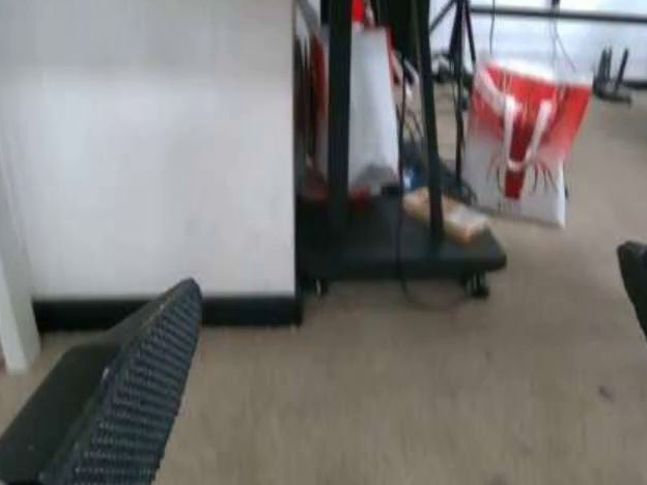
[request] Estimate the distance between the camera and the point at (x=359, y=437). In millimetres, please.
[reply] around 714 millimetres
[request] Guess how far the point at (x=638, y=345) is from the lens. In millimetres, please.
[reply] around 887 millimetres
[request] What's the distance to the point at (x=32, y=113) from the camera position? In millimetres, please.
[reply] around 792 millimetres
